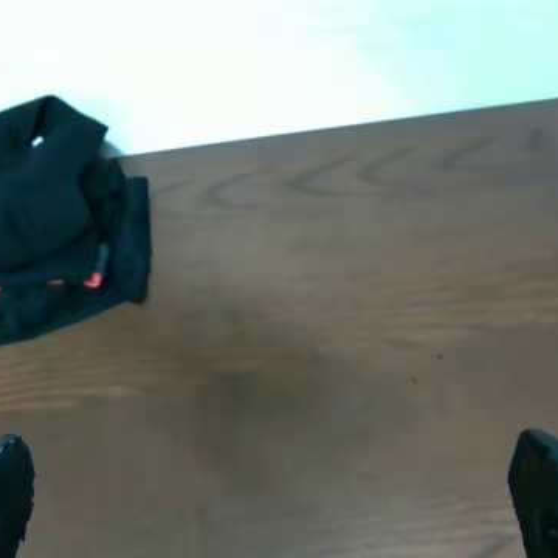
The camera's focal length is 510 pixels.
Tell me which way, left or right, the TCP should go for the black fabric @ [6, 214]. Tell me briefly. I'm going with left.
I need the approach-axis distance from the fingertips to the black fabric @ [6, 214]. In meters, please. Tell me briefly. Something like 0.347 m.
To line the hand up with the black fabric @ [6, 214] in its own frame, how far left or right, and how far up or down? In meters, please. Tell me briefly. Shift 0.222 m to the left and 0.069 m down.
